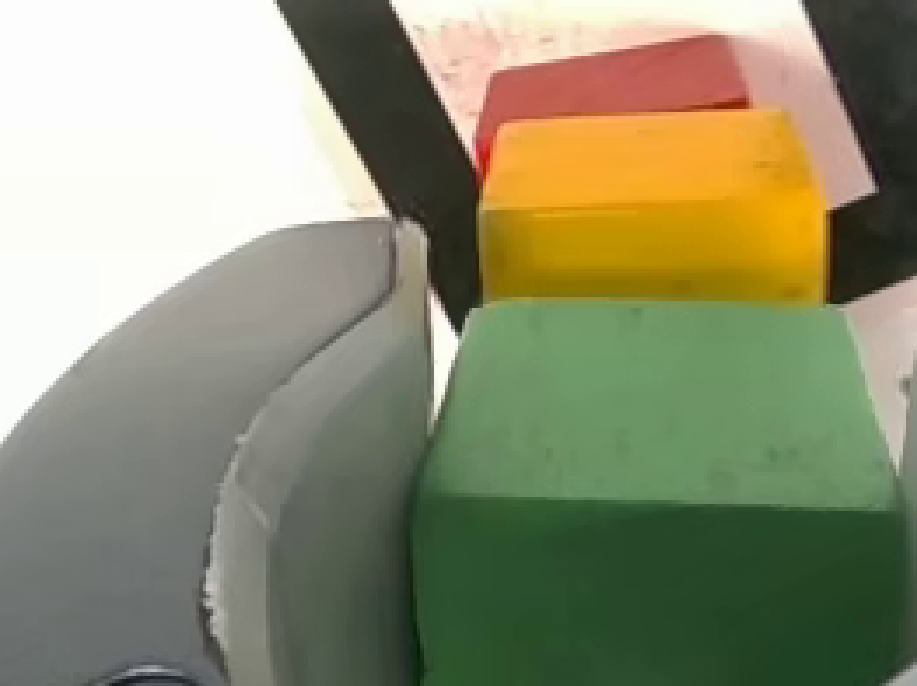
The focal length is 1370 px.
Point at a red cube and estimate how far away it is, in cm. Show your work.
Location: (607, 85)
Edge pixels: (477, 131), (735, 56)
Apparent size = √((735 − 477)² + (131 − 56)²) = 269 px
Physical size ≈ 4.4 cm
Depth = focal length × physical size ÷ apparent size = 1370 × 4.4 ÷ 269 = 22.4 cm
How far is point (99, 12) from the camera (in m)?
0.24
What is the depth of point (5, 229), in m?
0.26
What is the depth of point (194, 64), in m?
0.24
